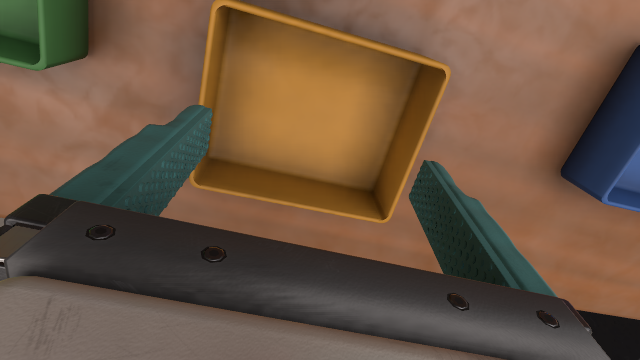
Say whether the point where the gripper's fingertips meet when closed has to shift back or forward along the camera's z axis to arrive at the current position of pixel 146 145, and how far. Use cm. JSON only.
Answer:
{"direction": "back", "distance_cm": 6.5}

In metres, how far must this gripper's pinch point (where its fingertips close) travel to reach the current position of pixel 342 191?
0.133

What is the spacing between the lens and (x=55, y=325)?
0.154 feet

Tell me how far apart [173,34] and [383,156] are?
0.641 ft

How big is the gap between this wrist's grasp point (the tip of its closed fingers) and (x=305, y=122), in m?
0.118

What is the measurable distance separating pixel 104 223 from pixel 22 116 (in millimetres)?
294

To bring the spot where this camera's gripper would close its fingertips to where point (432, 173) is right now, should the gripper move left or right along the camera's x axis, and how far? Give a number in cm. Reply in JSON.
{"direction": "right", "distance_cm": 5.7}

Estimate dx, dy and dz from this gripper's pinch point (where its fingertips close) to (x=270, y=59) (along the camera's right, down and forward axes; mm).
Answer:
(-36, -80, 87)

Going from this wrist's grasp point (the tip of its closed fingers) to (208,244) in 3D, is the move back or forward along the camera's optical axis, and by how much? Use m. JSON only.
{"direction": "back", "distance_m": 0.116}

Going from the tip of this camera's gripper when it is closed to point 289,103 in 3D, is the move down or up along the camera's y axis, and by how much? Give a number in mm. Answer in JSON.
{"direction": "up", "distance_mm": 50}

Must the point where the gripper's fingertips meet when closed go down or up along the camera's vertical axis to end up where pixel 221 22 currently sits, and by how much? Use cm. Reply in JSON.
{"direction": "up", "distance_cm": 9.1}

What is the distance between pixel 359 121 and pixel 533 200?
205 mm

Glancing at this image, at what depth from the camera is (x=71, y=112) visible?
0.282 meters

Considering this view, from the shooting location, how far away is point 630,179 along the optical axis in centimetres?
35.2

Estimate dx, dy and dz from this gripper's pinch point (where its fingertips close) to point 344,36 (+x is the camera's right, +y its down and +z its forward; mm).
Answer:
(17, -77, 36)

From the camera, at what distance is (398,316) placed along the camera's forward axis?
65 millimetres

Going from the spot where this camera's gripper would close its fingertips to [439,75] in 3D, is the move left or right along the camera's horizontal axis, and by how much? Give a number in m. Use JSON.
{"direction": "right", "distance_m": 0.086}

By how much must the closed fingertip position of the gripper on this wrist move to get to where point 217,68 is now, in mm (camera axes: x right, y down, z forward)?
(-73, -68, 72)

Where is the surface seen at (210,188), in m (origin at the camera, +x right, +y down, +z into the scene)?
(-0.081, 0.006, 0.261)

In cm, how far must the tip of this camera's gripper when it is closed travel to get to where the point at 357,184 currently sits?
14.9
